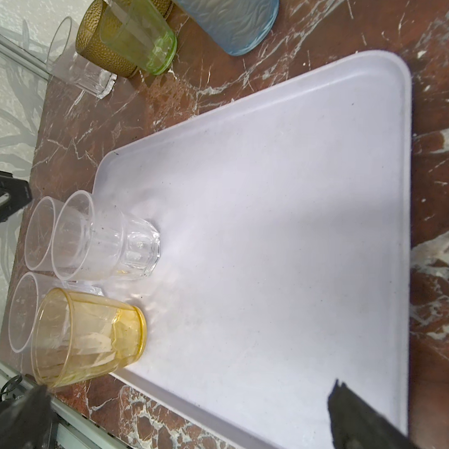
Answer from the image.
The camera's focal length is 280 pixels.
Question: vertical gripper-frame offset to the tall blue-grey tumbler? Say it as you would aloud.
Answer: Up by fourteen centimetres

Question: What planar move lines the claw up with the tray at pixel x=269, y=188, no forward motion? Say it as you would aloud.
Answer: Right by seven centimetres; up by two centimetres

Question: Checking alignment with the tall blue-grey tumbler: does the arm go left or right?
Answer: Right

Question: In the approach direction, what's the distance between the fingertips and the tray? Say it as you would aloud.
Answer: Seventeen centimetres

